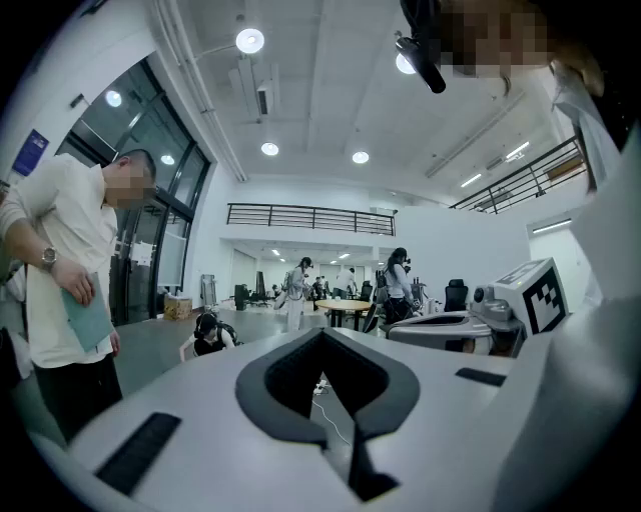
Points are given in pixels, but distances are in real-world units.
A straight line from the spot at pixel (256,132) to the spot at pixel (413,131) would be 17.8 feet long.
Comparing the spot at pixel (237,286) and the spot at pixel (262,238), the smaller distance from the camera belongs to the spot at pixel (262,238).
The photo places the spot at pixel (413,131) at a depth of 12.7 feet.
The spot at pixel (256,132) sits 13.7 feet from the camera.
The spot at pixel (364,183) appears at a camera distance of 18.8 feet.
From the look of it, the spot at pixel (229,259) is 18.4 feet from the camera.
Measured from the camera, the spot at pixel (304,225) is 17.8 feet away.
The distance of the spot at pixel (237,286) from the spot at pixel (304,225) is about 12.7 feet.
